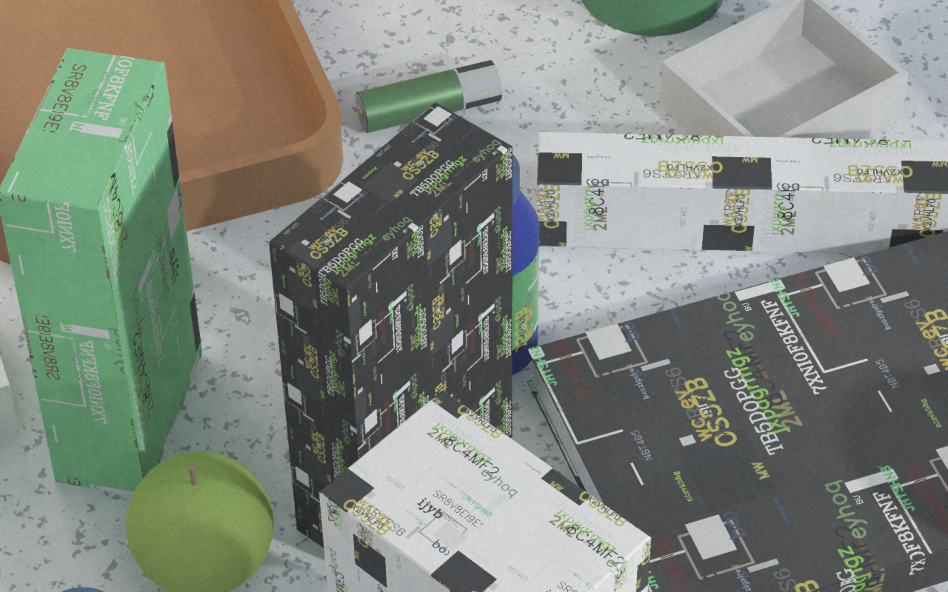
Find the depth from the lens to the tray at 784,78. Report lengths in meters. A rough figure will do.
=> About 1.3m.
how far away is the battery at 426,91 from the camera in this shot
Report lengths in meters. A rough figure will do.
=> 1.3m.
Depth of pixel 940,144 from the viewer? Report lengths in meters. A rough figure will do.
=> Roughly 1.2m.
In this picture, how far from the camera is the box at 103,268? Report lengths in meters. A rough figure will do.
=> Roughly 1.1m from the viewpoint.
